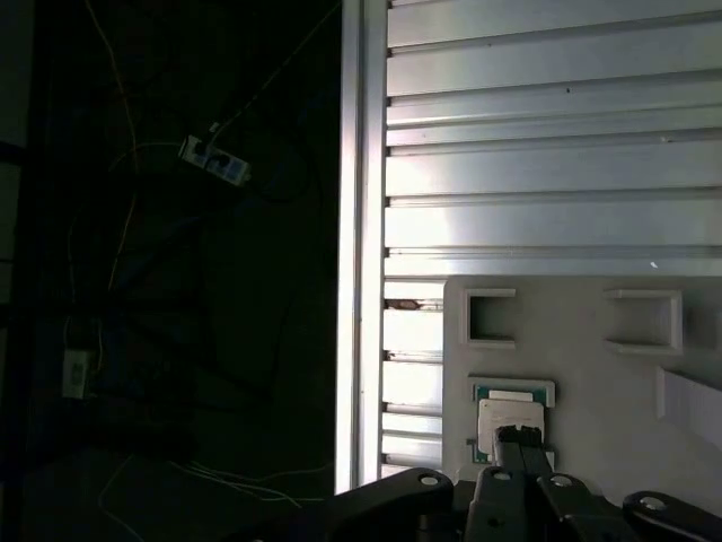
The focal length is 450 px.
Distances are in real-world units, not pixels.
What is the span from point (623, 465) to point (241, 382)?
107.7 cm

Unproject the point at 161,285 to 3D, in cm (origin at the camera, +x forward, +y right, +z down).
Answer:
(130.9, -57.9, 1.6)

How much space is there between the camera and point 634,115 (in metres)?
0.304

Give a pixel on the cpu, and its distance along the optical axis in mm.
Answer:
[502, 414], 302 mm

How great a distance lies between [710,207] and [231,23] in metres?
1.345

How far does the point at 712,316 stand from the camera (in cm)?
28.6

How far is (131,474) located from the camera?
1.324m

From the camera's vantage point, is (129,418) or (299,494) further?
(129,418)

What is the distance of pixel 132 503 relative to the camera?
1.323m

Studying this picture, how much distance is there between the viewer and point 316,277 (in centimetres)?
119.0

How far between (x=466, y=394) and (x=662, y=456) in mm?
130

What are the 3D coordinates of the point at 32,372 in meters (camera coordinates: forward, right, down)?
(1.438, -1.063, 0.301)

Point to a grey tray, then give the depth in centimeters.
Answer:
[587,374], 30.2 centimeters

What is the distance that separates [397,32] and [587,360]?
28.4cm

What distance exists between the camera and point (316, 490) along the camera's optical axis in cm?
117.3

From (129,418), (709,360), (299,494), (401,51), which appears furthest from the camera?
(129,418)

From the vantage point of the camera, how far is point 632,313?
296mm

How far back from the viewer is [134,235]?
4.411 ft

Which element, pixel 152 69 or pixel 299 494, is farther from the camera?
pixel 152 69
